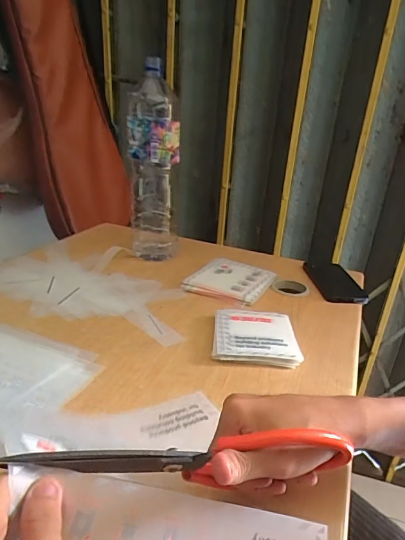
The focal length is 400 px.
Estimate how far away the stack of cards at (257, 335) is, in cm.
52.2
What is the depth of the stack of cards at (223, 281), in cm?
66.5
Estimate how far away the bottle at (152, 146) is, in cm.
68.1
